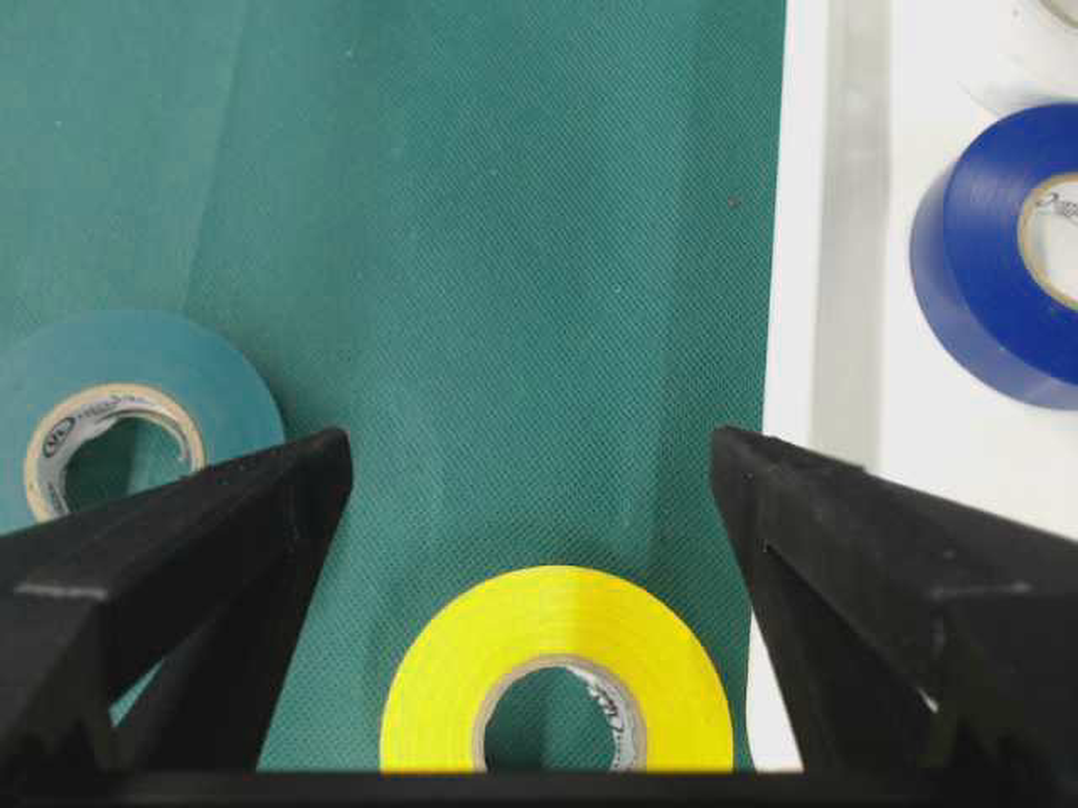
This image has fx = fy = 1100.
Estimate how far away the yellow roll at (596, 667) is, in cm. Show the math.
Real size ≈ 6.6 cm
Edge pixels: (397, 669), (714, 667)
Apparent size = √((714 − 397)² + (669 − 667)²) = 317 px
Depth = focal length × real size / apparent size = 1100 × 6.6 / 317 = 22.9 cm
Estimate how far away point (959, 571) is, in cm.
9.2
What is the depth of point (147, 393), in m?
0.235
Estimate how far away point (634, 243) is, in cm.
27.4
